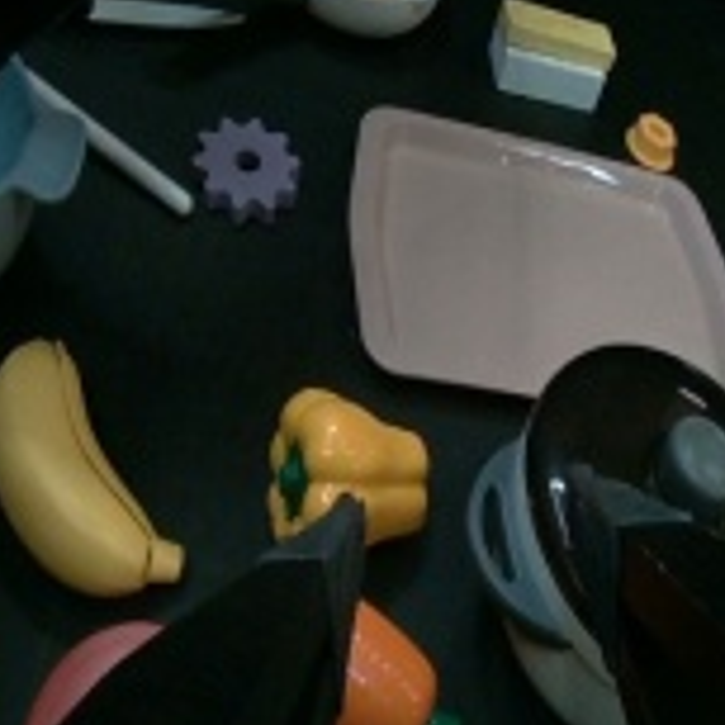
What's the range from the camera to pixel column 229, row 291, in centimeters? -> ~37.3 centimeters
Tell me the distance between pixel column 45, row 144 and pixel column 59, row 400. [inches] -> ~3.1 inches
